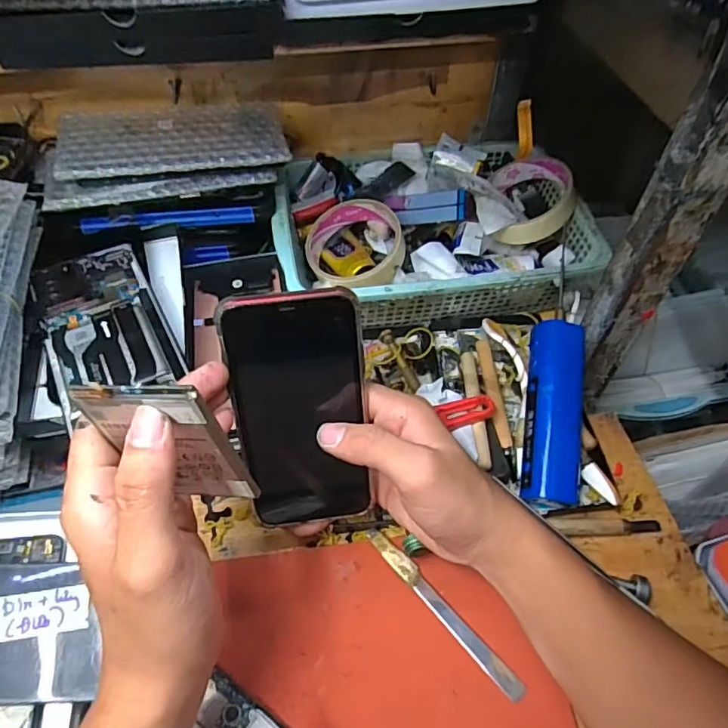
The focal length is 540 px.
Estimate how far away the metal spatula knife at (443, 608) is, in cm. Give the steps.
Edge pixels: (370, 530), (521, 698)
Physical size parallel to the image plane: about 14.1 cm
Size in the image = sqrt((521 - 370)^2 + (698 - 530)^2) = 226 px
Distance = focal length * physical size / size in the image = 540 * 14.1 / 226 = 33.7 cm
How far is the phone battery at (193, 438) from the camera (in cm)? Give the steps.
Edge pixels: (68, 388), (258, 493)
Physical size parallel to the image plane: about 9.8 cm
Size in the image = sqrt((258 - 68)^2 + (493 - 388)^2) = 217 px
Distance = focal length * physical size / size in the image = 540 * 9.8 / 217 = 24.4 cm
